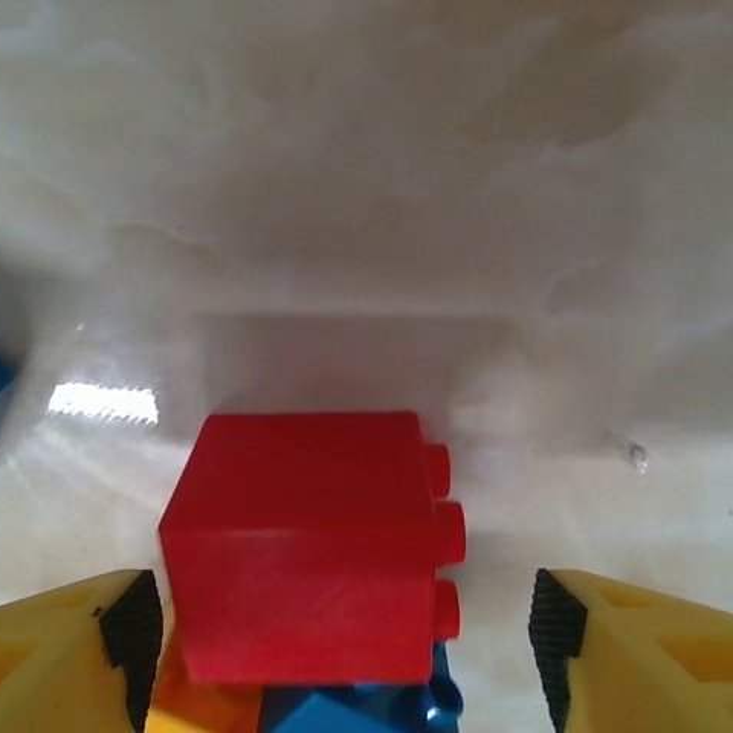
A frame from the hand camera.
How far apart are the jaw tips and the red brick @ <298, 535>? 18 millimetres.
